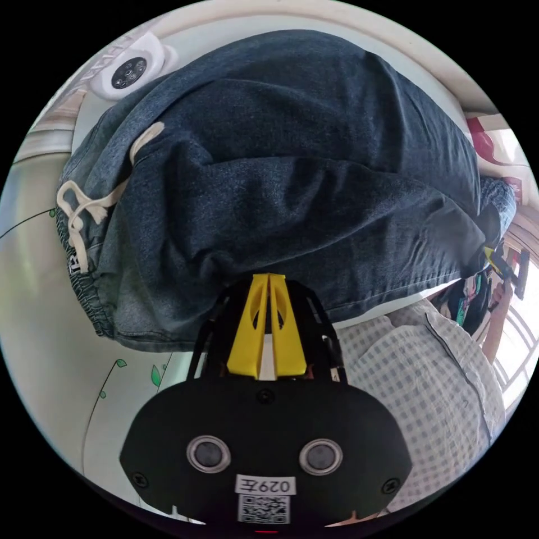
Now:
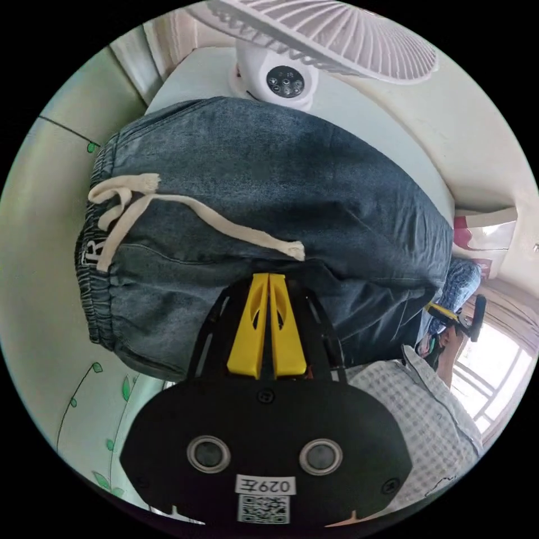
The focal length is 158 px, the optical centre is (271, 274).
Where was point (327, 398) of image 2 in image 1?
on the gripper
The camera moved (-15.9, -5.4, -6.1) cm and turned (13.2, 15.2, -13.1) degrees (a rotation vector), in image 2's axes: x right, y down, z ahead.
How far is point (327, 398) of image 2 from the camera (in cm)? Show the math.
In image 1: it moves with the camera, so can't triangulate
Depth ≈ 4.5 cm
